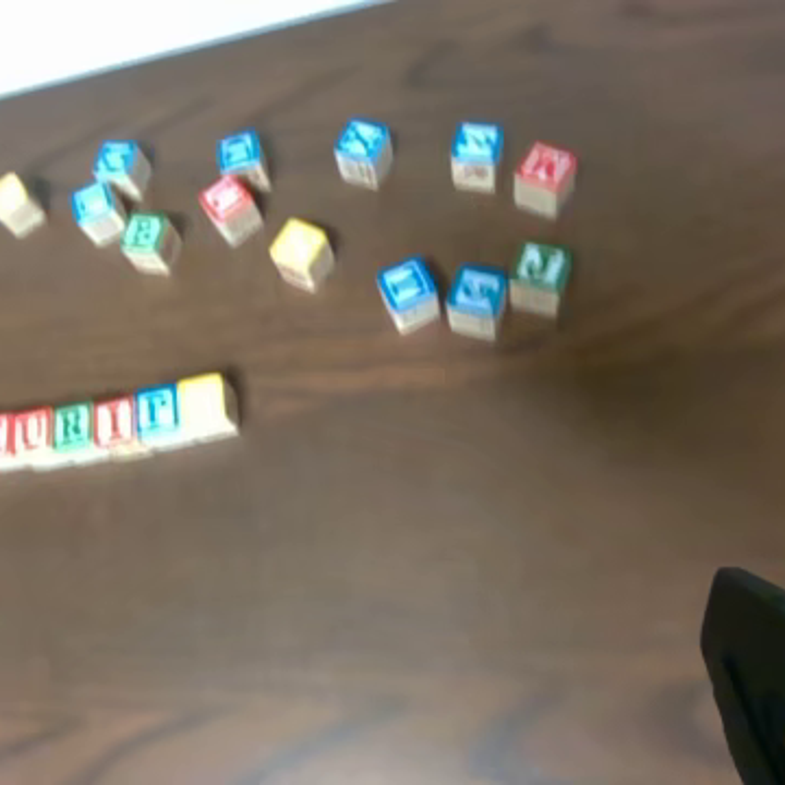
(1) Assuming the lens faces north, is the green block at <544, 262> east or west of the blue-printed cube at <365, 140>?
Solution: east
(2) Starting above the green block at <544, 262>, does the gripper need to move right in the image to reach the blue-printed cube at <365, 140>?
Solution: no
